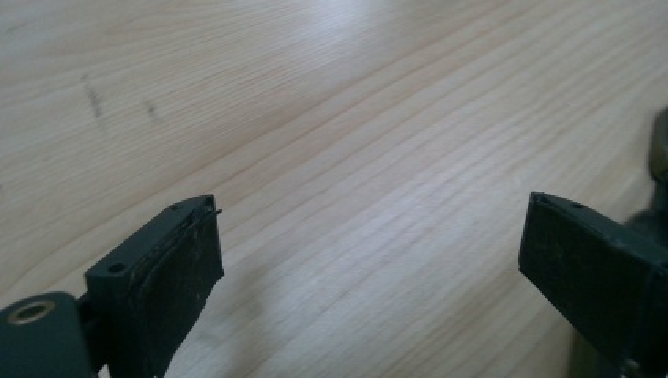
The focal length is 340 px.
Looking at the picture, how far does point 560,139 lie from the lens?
0.481 feet

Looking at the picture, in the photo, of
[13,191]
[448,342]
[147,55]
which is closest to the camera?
[448,342]

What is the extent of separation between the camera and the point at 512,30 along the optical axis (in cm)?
18.0

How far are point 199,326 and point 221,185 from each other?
53mm

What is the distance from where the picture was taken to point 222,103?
0.155 m

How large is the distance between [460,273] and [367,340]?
0.131ft

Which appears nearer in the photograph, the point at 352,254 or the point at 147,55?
the point at 352,254

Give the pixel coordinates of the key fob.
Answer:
(660, 148)

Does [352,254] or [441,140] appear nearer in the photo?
[352,254]

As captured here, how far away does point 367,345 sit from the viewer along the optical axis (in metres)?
0.109

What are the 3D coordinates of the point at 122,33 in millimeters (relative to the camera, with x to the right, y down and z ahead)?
(-110, -81, 176)

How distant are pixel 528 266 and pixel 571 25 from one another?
16.2 centimetres

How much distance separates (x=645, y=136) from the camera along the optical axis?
0.148 m

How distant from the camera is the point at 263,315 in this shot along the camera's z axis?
0.371ft

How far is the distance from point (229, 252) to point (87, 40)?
143 mm

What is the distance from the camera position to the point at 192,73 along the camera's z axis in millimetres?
164

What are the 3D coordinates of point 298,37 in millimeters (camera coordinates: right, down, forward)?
(-18, -79, 176)

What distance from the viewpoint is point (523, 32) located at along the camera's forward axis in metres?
0.179
